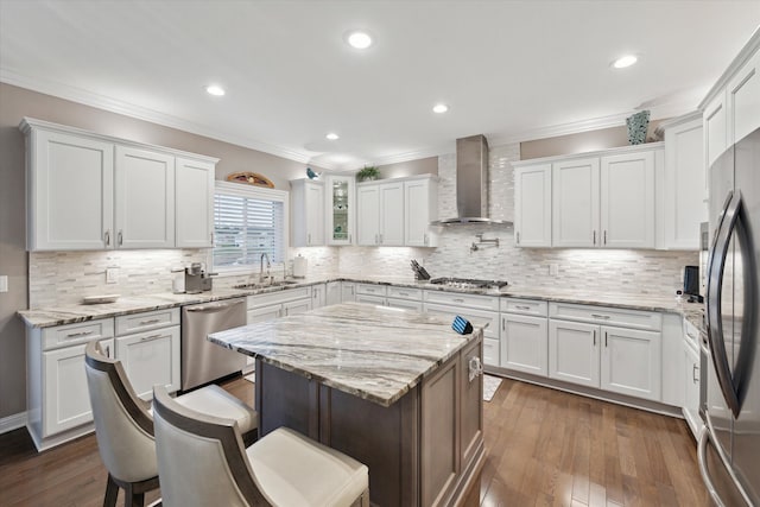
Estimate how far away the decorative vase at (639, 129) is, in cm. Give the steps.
Edge pixels: (638, 111), (638, 144)
Real size ≈ 31.9 cm
Apparent size = 144 − 111 = 33 px
Focal length ≈ 330 px
Distance from the camera = focal length × real size / apparent size = 330 × 31.9 / 33 = 319.0 cm
